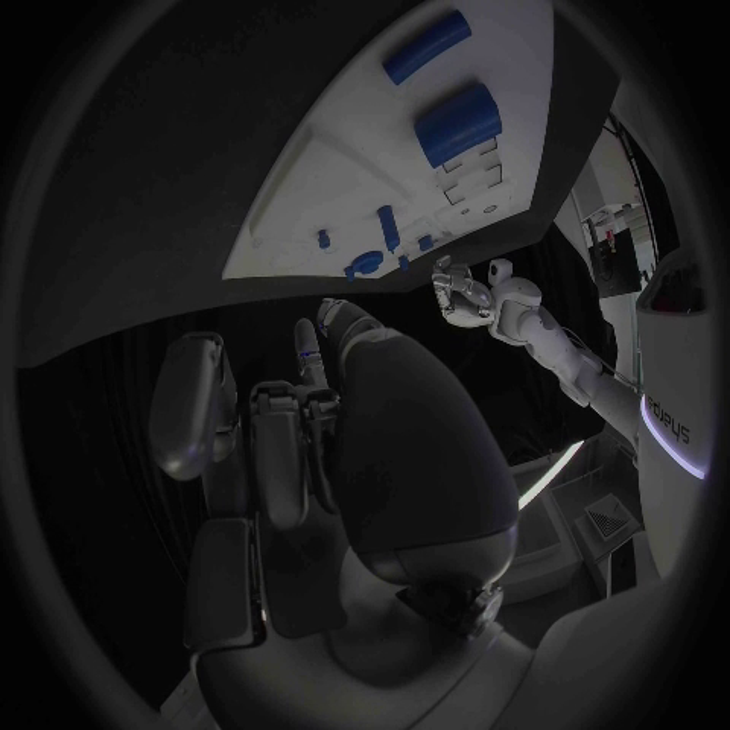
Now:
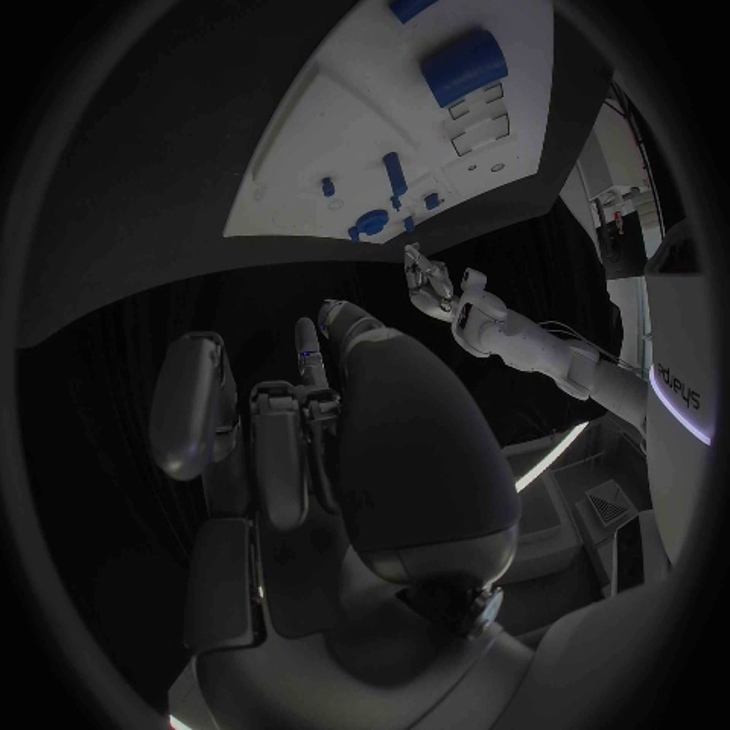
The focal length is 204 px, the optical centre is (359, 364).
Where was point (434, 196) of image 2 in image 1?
[427, 238]
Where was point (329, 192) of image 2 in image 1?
[325, 244]
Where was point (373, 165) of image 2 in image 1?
[367, 216]
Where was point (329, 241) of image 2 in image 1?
[325, 279]
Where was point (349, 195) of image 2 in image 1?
[344, 242]
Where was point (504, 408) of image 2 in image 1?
[499, 432]
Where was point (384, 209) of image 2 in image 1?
[378, 250]
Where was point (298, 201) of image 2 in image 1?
[295, 248]
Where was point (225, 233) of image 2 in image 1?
[224, 276]
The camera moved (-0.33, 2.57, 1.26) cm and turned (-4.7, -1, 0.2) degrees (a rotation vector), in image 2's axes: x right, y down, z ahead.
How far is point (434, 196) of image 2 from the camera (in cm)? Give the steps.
Match in image 1: (427, 238)
Lens distortion: too large to triangulate
Depth by eye ≈ 28.4 cm
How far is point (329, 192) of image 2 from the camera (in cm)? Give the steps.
Match in image 1: (325, 244)
Lens distortion: too large to triangulate
Depth by eye ≈ 19.1 cm
